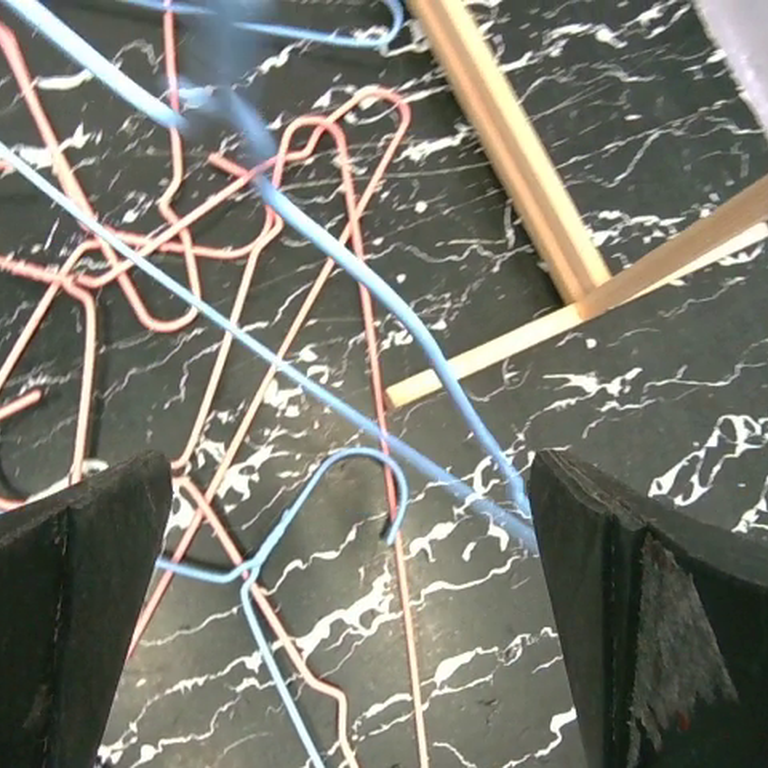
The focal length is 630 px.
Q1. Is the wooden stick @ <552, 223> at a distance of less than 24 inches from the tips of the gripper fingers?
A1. yes

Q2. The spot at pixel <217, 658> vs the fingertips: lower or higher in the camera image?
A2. lower

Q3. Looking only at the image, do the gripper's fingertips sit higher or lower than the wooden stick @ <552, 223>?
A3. lower

